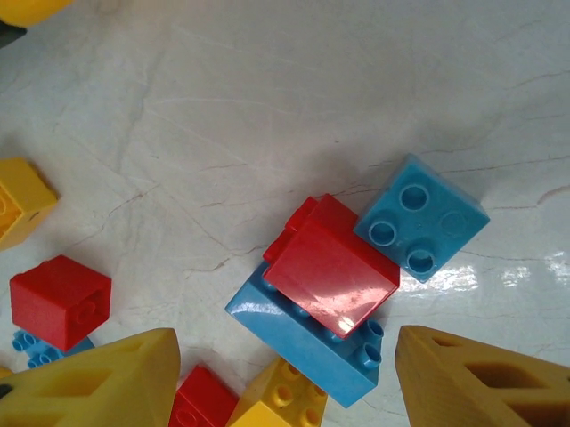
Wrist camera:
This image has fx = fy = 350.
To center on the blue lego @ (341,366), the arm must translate right.
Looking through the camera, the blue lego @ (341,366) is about 13.4 centimetres away.
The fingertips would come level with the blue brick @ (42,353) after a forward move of 8.7 centimetres.
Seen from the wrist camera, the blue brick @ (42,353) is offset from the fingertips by 15.1 centimetres to the left.
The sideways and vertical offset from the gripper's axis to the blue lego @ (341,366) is 2.2 centimetres to the right and 3.9 centimetres down.
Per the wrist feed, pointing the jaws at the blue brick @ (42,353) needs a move down.
